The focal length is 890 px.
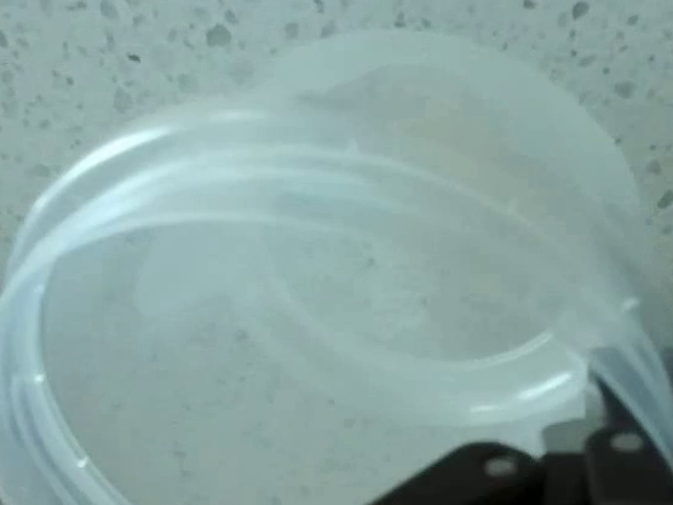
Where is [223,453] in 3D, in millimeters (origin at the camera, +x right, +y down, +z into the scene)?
(-31, 57, 256)

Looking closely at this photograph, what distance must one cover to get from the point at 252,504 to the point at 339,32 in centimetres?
14.2

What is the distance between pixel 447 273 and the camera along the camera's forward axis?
21.6cm

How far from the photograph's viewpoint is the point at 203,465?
0.258 m

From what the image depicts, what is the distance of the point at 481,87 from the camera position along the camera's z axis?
0.192 meters

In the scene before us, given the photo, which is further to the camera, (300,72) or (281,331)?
(281,331)

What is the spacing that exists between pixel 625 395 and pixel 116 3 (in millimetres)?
132

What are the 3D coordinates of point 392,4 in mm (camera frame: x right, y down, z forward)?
(12, -52, 191)

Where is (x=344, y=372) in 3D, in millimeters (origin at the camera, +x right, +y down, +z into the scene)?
(2, 31, 230)

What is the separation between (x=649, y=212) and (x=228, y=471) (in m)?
0.138

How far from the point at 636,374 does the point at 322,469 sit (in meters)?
0.141

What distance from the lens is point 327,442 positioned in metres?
0.252

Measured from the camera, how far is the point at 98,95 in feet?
0.679

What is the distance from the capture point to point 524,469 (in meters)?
0.120

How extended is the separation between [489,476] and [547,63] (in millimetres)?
108

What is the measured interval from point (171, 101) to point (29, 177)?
1.53 inches

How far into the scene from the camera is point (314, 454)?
254 millimetres

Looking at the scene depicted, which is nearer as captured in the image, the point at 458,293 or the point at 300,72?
the point at 300,72

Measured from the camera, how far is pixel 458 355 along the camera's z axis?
0.222 m

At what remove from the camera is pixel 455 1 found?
0.190m
